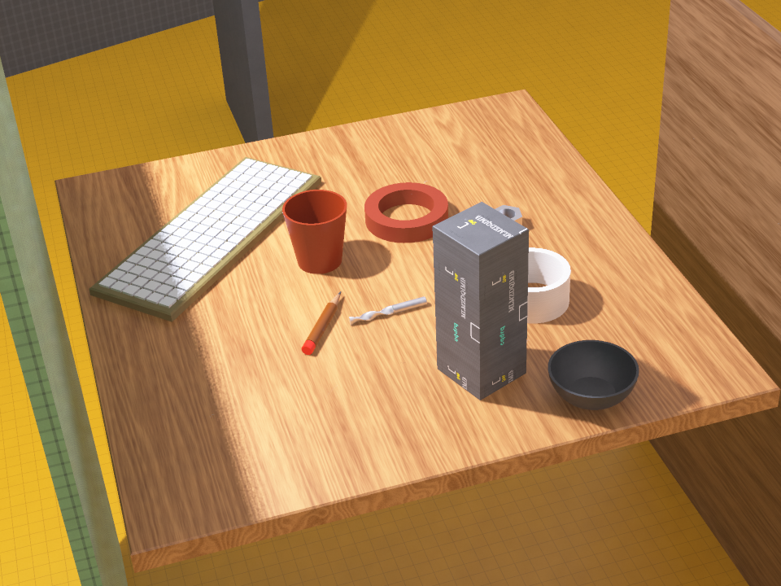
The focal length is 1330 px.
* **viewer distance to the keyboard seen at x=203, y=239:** 1.8 metres.
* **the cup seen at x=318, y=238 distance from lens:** 1.7 metres.
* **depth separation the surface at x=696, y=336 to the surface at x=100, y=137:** 2.1 metres.
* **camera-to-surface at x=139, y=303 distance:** 1.7 metres.
